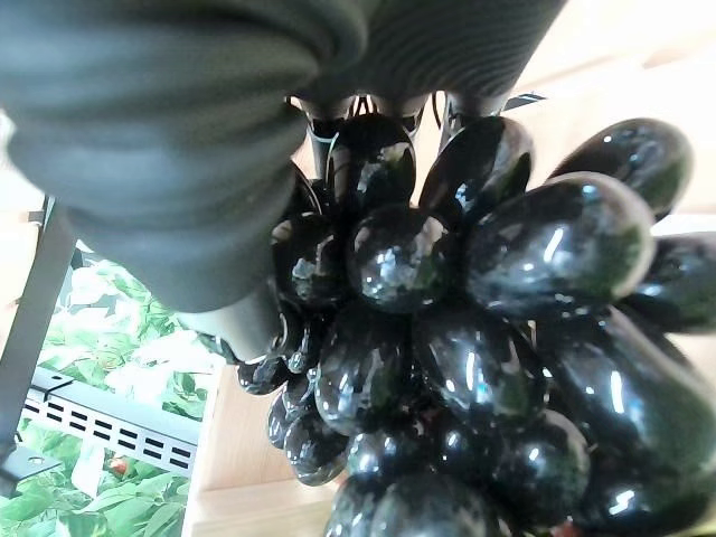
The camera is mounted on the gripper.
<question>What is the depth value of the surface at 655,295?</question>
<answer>Estimated at 67 mm.</answer>
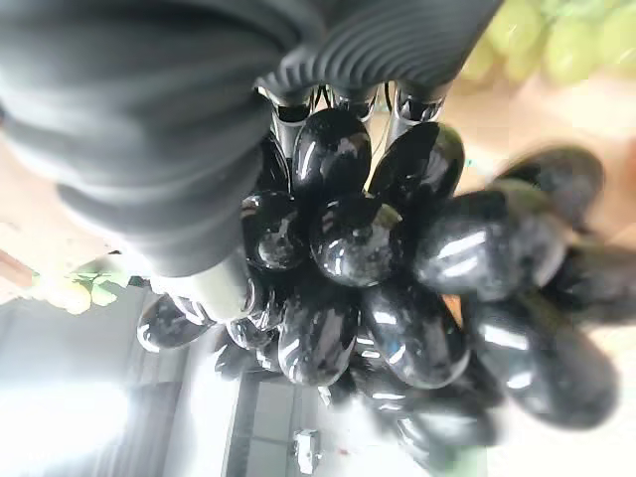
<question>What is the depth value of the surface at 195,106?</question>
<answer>Estimated at 48 mm.</answer>
